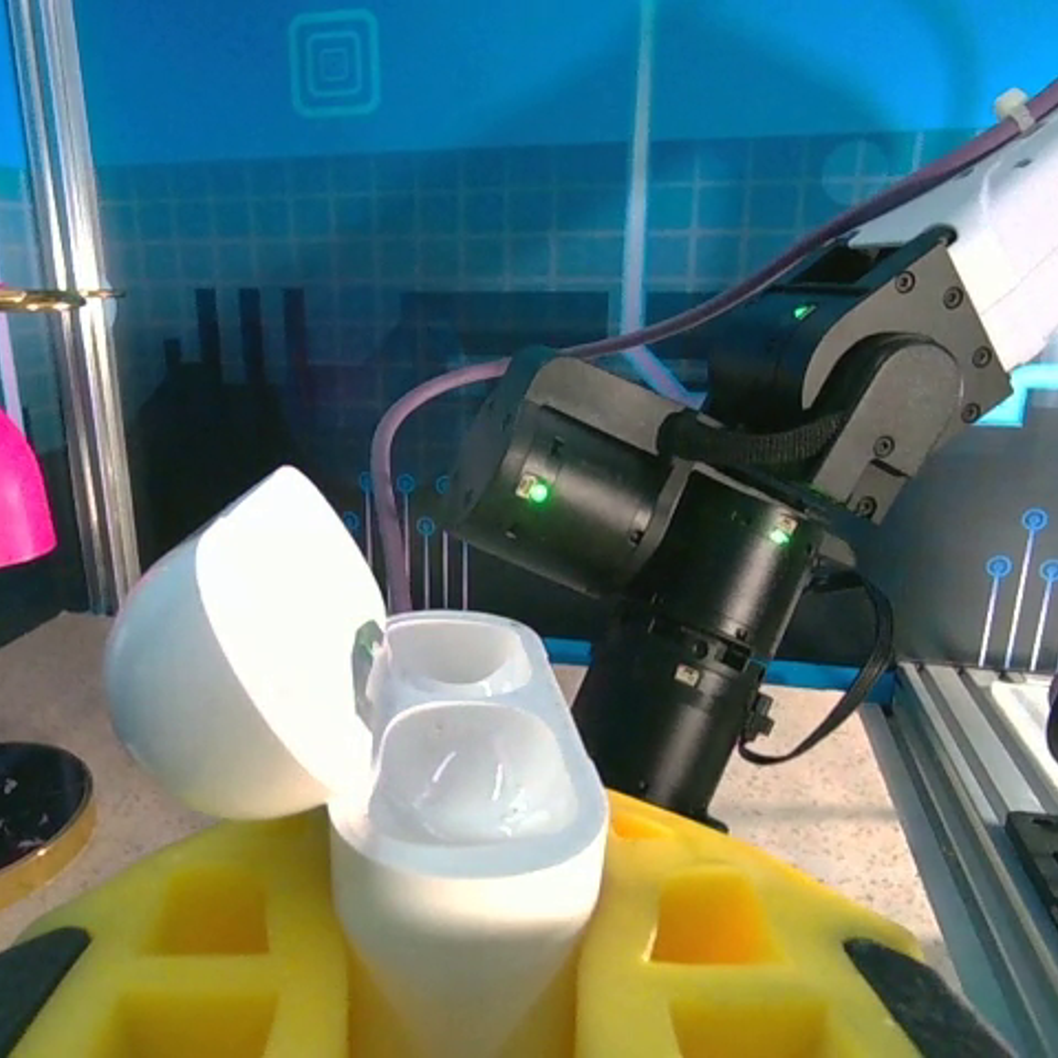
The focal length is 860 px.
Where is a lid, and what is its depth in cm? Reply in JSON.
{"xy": [241, 644], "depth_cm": 6.1}
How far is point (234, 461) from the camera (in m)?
0.813
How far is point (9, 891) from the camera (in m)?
0.441
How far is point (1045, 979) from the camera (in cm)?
39.3
